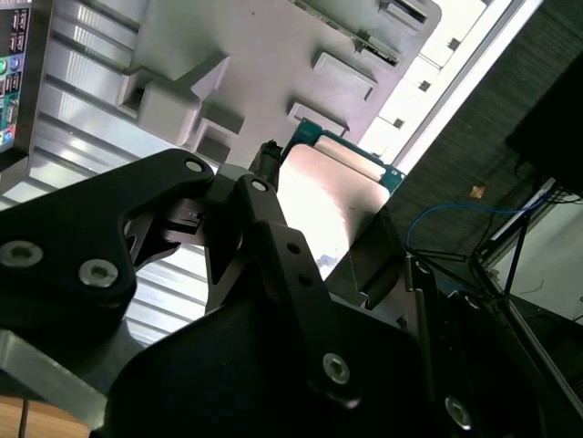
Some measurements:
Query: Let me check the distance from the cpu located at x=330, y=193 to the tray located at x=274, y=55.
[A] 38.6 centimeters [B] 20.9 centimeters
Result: B
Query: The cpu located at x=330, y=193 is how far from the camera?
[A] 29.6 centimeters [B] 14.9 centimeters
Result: B
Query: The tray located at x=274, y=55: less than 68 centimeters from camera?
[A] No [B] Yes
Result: B
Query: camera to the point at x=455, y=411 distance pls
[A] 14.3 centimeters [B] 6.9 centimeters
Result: B
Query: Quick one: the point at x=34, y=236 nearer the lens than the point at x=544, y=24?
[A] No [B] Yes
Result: B
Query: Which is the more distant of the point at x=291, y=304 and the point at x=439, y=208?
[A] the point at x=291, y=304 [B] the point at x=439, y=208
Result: B
